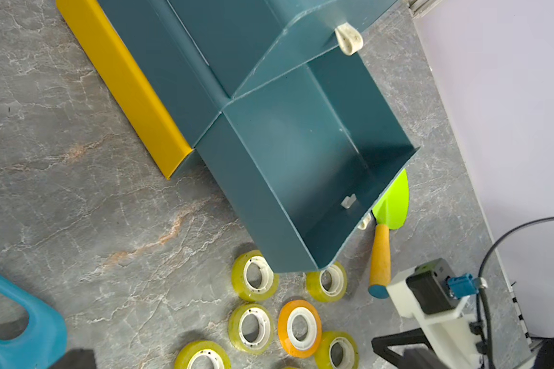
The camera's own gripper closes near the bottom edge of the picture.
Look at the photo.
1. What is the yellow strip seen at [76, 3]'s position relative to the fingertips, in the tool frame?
left 14.8 cm; up 9.2 cm; forward 26.5 cm
